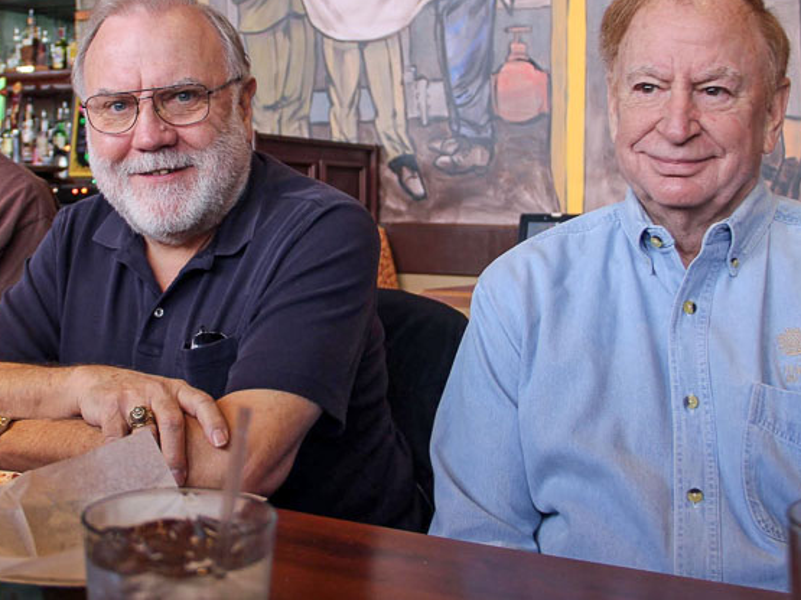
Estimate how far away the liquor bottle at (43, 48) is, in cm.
710.9
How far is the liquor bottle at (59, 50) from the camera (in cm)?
692.6
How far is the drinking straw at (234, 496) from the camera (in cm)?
55.8
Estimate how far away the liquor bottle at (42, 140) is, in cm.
684.8
